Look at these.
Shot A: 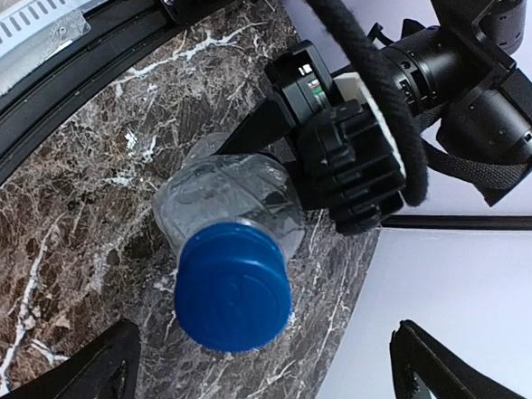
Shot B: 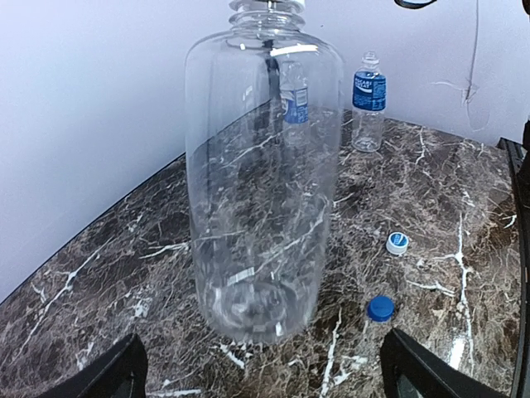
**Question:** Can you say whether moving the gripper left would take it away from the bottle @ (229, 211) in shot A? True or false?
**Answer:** False

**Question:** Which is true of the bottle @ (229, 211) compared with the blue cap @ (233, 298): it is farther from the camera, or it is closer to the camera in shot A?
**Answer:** Farther

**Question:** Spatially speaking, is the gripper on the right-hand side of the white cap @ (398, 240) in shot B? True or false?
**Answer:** False

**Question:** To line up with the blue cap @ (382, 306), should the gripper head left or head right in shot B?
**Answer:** Right

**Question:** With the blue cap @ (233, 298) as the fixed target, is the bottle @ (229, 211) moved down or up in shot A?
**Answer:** Down

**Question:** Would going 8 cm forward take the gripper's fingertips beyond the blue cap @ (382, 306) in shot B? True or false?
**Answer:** False

